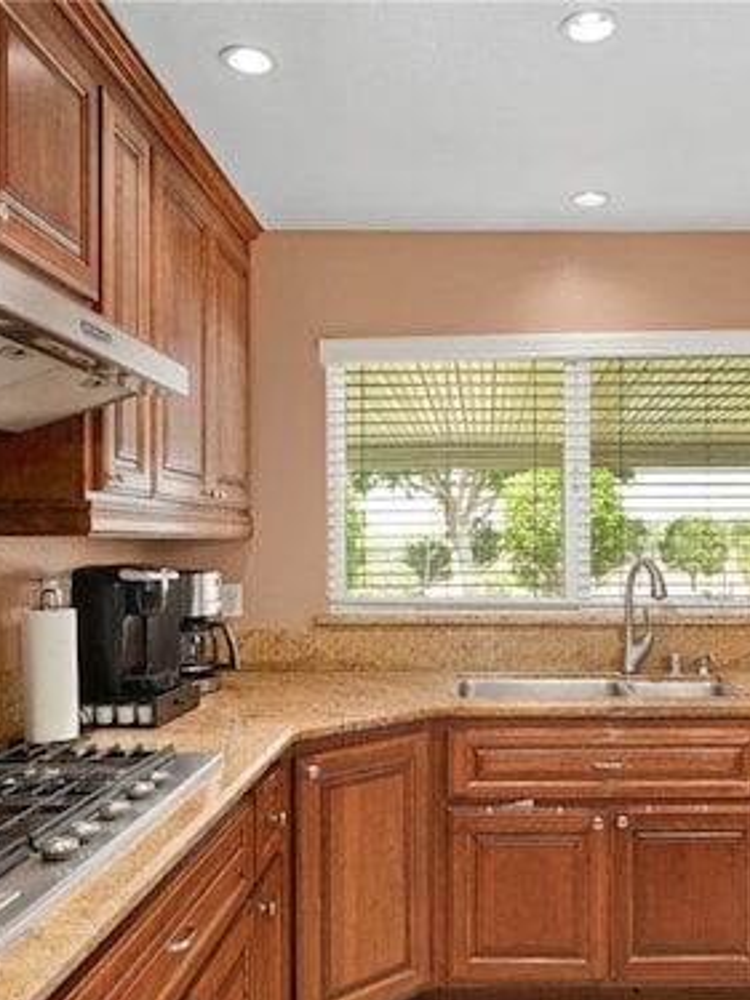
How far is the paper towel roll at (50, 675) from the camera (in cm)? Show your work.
Endpoints: (47, 608), (51, 743)
Actual size: about 30.4 cm
Size in pixels = sqrt((51 - 47)^2 + (743 - 608)^2) = 135 px
Focal length: about 940 px
Depth = focal length * actual size / size in pixels = 940 * 30.4 / 135 = 211.7 cm
